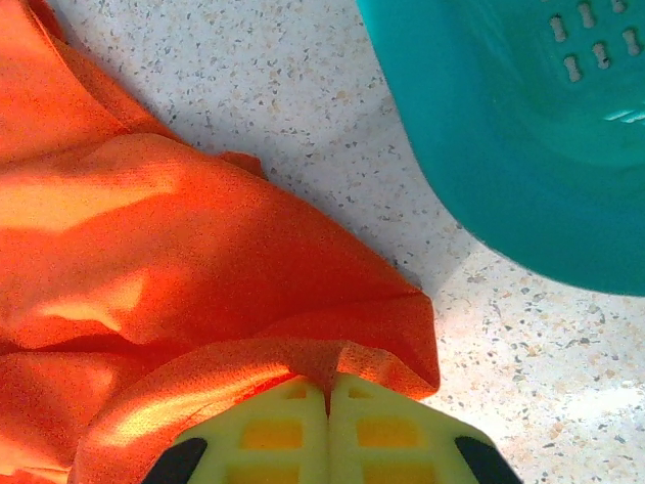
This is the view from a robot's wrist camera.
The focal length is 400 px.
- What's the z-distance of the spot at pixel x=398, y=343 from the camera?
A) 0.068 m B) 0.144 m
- B
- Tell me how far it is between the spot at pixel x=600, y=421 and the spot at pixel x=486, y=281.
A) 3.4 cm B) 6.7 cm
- B
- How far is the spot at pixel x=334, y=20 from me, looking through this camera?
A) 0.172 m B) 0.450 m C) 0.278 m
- A
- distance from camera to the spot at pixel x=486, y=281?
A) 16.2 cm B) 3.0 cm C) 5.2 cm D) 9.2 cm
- A
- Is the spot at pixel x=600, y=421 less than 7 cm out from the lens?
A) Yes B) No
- B
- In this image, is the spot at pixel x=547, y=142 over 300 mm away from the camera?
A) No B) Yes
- A
